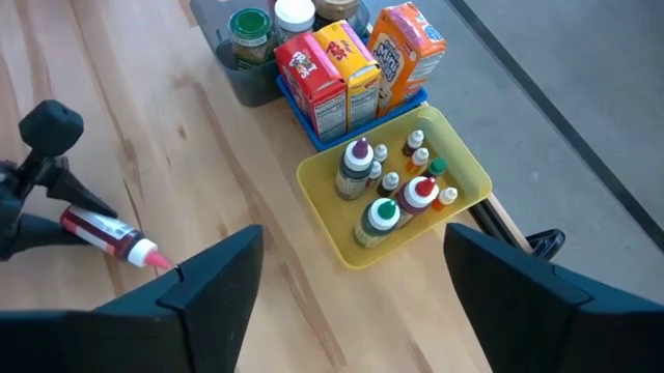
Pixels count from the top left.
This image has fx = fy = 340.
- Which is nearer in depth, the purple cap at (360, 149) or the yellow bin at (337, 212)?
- The purple cap.
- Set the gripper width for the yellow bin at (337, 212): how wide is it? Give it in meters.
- 0.188 meters.
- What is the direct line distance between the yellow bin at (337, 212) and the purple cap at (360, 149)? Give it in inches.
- 4.4 inches.
